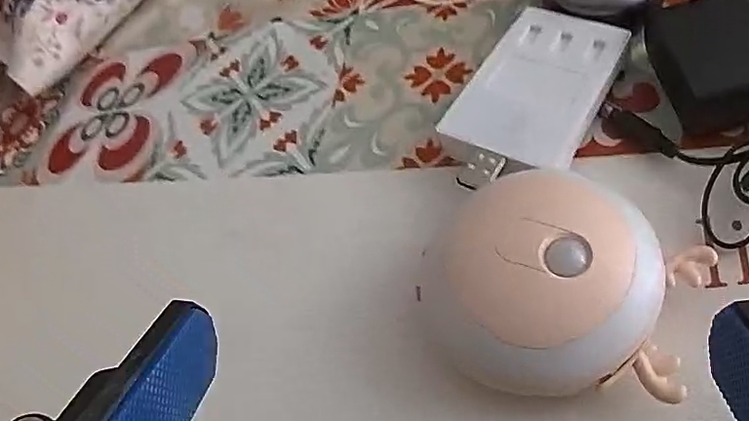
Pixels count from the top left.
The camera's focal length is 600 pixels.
**To slip past the white flat charger without contact, should the gripper travel along the left or right part of the frame? Return JSON.**
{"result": "left"}

**If they were matching objects, which would take up more pixels in this wrist-camera shot, the white flat charger or the round pink-and-white toy light? Return JSON.**
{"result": "the round pink-and-white toy light"}

**Under the rule 'ignore the white flat charger unless it is the nearer of it and the round pink-and-white toy light to the lens', is the white flat charger ignored? Return JSON.**
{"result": "yes"}

**Which side, left or right, should the arm veer to avoid clipping the white flat charger? Return JSON.**
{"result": "left"}

